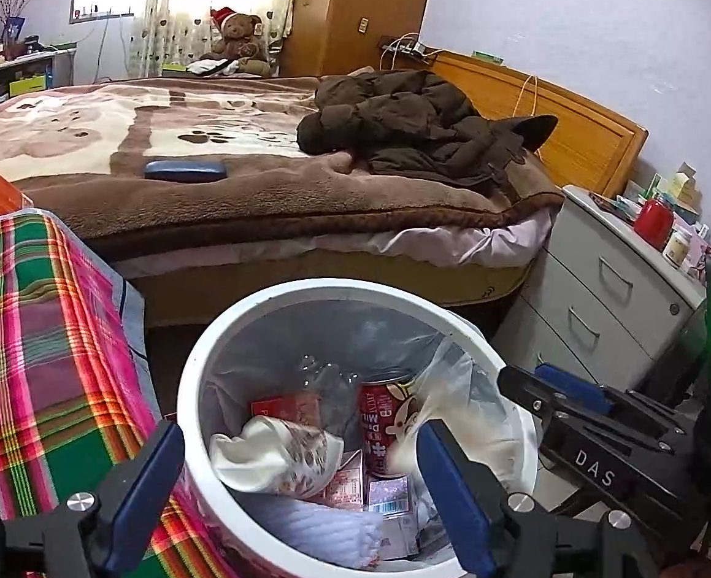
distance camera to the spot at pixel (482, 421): 0.28 meters
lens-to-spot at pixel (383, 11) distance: 1.63 meters
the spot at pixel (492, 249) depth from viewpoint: 0.75 meters
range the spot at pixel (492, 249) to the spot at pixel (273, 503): 0.69 meters
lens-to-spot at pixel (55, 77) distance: 1.42 meters
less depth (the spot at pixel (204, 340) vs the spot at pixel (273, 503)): the spot at pixel (273, 503)
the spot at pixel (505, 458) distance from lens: 0.23 meters
